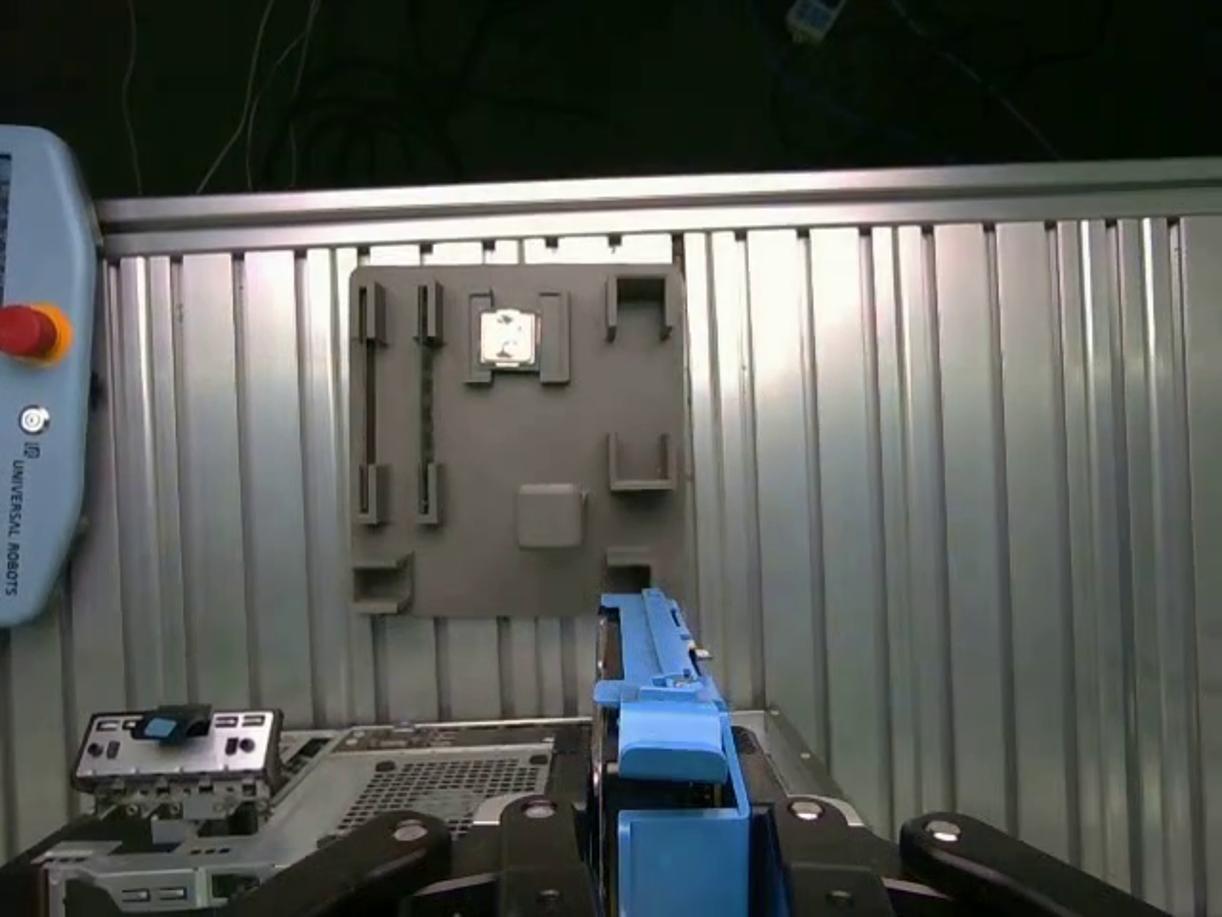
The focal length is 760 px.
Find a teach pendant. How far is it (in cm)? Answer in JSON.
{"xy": [37, 384], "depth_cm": 43.9}
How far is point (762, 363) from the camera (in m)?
0.479
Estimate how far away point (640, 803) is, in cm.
12.4
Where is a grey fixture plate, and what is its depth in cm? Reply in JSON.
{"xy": [514, 461], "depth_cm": 46.8}
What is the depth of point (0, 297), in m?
0.438
